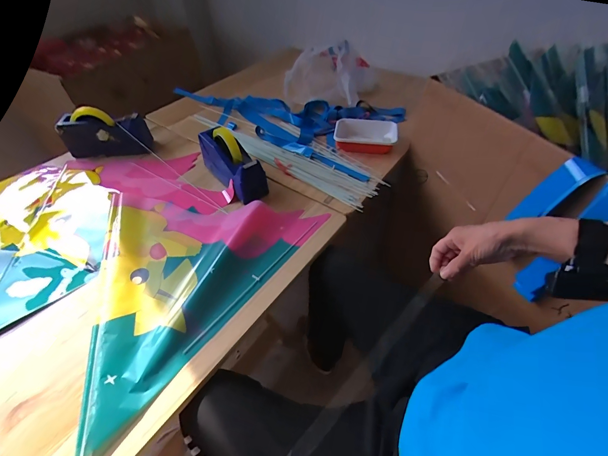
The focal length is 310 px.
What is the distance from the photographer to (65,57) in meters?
1.042

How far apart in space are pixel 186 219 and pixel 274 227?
0.199m

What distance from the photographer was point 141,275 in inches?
23.62

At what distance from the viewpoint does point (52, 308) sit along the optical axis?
548mm

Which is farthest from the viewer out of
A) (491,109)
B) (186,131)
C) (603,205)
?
(186,131)

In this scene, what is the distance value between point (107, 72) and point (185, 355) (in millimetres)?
1093

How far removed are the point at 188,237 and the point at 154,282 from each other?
4.42 inches

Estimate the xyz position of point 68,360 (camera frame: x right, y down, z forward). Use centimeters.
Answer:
(-36.5, 20.6, 48.8)

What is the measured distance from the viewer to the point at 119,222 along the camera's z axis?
0.681 meters

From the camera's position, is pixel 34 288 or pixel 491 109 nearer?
pixel 34 288

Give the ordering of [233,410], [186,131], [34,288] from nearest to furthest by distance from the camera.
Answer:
[233,410] → [34,288] → [186,131]

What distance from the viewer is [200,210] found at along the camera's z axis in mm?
720

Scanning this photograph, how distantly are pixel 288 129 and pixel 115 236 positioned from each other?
1.872 ft

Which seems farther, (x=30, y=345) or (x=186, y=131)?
(x=186, y=131)

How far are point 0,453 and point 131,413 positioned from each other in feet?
0.533

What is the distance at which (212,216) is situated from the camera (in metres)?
0.698

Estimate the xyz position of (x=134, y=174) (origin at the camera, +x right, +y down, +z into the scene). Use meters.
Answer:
(-0.439, -0.138, 0.814)

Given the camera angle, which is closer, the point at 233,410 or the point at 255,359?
the point at 233,410

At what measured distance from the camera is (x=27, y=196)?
0.780 meters

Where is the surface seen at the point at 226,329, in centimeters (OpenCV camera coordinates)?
(-12.9, 17.0, 52.9)

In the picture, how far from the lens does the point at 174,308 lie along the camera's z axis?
0.552 meters

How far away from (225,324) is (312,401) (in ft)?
1.947

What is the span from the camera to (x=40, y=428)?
1.410ft
